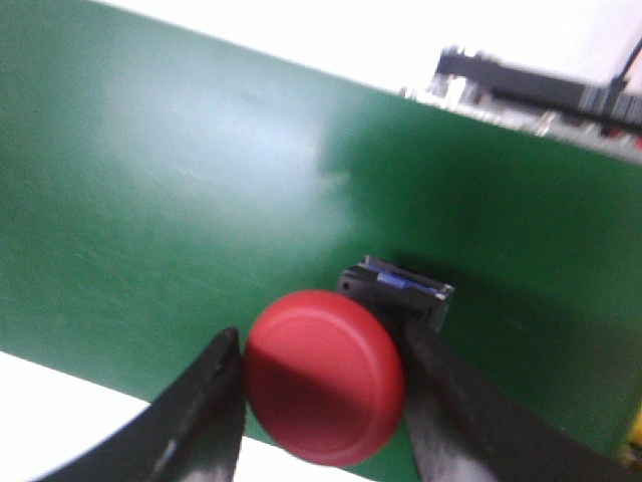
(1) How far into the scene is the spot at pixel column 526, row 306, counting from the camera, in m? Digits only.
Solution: 0.191
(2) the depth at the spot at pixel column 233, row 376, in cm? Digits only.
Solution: 9.6
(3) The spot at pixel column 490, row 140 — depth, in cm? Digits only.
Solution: 18.4
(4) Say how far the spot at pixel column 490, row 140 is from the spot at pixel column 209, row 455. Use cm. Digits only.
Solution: 14.9
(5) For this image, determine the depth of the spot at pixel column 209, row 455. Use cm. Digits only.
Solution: 8.0
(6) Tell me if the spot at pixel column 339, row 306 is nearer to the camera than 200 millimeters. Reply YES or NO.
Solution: YES
